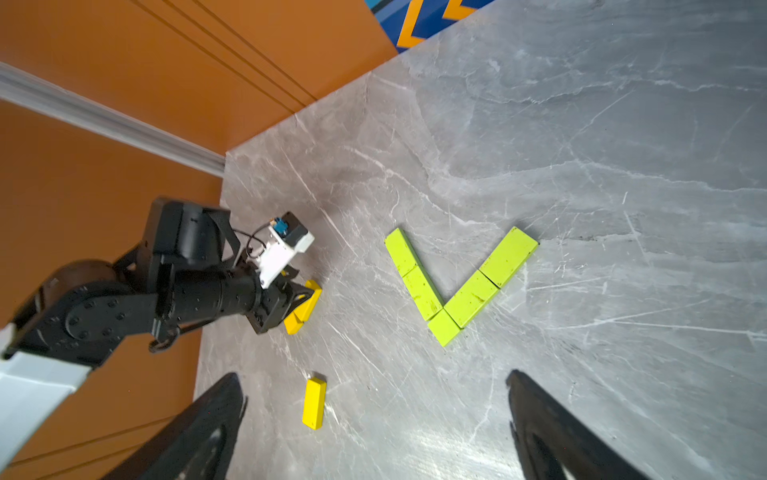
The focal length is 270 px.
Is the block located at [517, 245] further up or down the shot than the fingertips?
Up.
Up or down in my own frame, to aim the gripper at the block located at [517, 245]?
Down.
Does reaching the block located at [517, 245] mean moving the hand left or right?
Right.
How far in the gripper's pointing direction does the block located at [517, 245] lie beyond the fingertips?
0.197 m.
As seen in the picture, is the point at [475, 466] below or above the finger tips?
Below.
